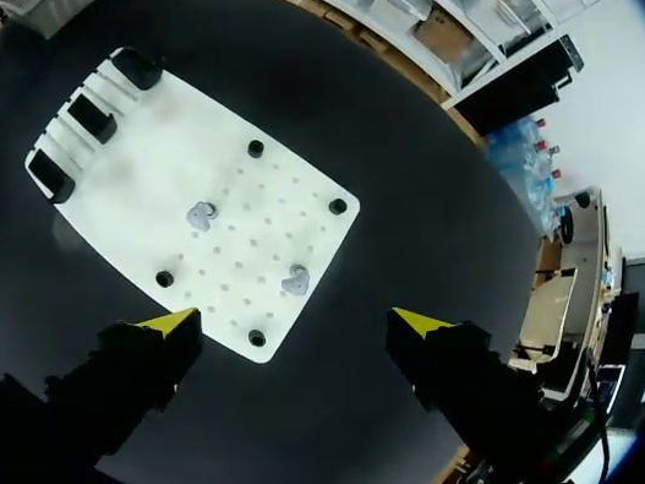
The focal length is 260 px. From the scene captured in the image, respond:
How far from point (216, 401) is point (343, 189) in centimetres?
21.3

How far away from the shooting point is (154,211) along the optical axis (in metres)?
0.163

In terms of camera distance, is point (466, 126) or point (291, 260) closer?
point (291, 260)

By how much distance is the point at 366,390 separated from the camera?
0.221 meters

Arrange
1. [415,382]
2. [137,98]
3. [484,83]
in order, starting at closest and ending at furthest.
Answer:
[415,382]
[137,98]
[484,83]

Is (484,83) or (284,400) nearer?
(284,400)

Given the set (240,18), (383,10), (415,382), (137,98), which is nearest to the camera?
(415,382)

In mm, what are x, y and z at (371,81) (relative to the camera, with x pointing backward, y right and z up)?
(-244, 57, 176)

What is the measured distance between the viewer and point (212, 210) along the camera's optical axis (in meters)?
0.169

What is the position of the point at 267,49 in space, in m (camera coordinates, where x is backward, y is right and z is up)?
(-0.205, -0.053, 0.194)

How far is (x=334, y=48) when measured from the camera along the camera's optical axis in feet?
0.762

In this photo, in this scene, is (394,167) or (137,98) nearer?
(137,98)

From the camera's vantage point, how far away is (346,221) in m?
0.217

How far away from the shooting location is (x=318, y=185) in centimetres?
20.9

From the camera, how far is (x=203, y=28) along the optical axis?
182 millimetres

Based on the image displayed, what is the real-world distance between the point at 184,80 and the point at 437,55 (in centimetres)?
164.1

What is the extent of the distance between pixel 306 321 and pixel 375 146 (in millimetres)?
172

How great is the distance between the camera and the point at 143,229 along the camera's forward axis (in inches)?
6.28

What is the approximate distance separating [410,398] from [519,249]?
282 millimetres

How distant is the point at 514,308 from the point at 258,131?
16.92 inches

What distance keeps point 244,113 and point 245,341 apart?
0.187 metres

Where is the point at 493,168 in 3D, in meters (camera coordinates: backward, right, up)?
(-0.312, 0.257, 0.102)

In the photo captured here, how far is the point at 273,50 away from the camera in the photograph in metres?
0.207
